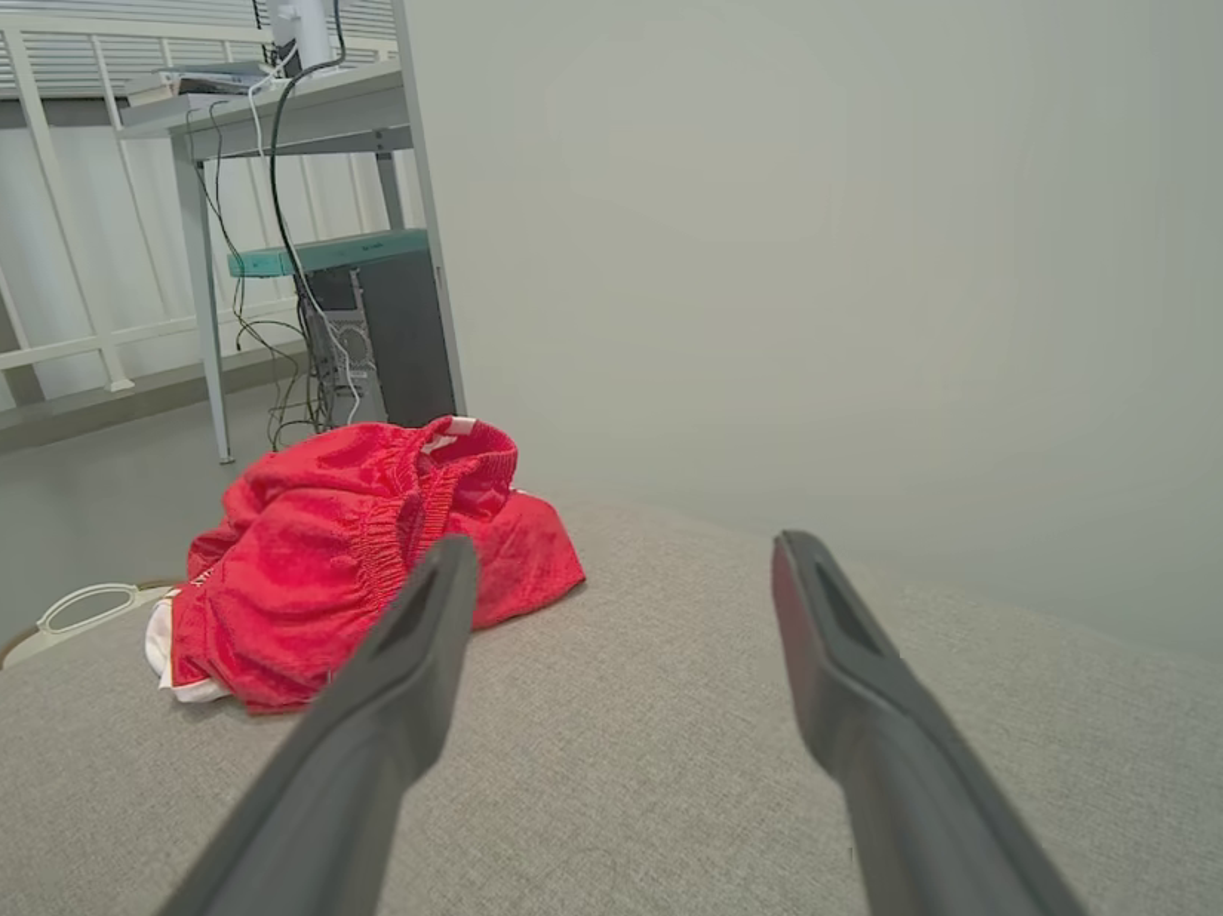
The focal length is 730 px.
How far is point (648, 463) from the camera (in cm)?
86.6
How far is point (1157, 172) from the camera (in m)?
0.486
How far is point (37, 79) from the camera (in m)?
2.021
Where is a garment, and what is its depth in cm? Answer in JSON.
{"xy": [335, 550], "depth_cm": 35.2}
